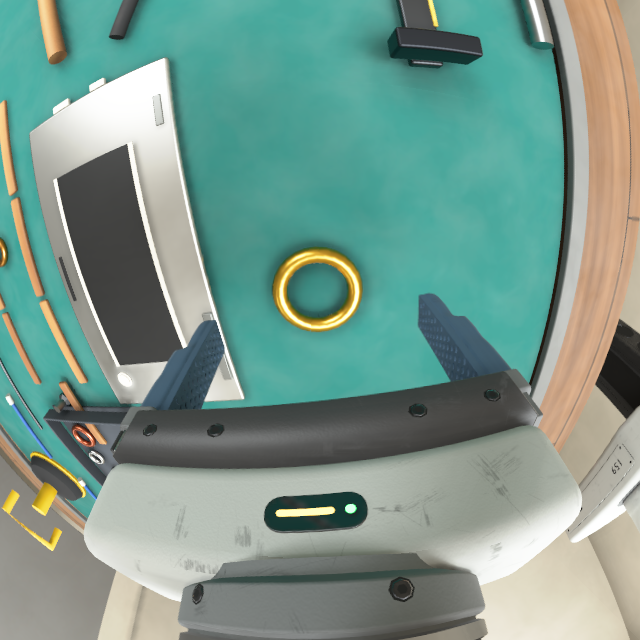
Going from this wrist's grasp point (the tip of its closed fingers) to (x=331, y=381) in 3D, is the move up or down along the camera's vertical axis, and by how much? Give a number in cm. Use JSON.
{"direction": "down", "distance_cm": 4.9}

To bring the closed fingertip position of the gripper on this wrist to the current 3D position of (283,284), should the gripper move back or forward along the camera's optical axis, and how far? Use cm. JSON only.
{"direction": "forward", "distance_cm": 3.2}

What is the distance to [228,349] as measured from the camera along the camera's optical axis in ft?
0.737

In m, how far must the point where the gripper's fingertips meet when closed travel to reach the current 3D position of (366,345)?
0.078

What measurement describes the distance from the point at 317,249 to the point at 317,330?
57 millimetres

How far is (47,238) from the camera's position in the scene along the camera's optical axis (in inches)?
6.98

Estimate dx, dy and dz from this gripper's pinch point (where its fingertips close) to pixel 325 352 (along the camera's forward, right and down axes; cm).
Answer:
(6.9, 0.5, 2.3)

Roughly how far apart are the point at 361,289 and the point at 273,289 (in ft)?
0.191

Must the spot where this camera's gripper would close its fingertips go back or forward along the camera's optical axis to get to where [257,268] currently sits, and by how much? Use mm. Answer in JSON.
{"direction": "forward", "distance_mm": 36}

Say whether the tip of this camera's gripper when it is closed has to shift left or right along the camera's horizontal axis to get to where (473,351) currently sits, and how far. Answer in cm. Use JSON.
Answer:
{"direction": "right", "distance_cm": 5.9}

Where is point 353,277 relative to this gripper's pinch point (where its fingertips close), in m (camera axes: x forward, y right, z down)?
(0.030, 0.022, -0.029)

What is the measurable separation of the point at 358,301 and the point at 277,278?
0.056 m

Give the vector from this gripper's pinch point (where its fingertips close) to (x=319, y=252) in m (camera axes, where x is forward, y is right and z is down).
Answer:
(0.023, 0.001, -0.044)

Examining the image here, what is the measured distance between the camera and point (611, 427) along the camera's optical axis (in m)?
1.014

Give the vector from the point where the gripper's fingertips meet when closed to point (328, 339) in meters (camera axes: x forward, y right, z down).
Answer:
(0.064, 0.007, 0.013)

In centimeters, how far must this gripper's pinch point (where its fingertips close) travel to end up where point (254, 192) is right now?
9.2

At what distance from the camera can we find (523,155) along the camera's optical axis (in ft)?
0.530

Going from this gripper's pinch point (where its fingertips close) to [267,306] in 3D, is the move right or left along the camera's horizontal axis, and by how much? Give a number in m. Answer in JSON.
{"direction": "left", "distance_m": 0.036}

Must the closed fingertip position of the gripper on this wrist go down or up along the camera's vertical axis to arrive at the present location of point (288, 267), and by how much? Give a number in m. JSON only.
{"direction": "up", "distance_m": 0.035}

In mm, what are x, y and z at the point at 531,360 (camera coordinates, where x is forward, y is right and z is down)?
(246, 207, 40)
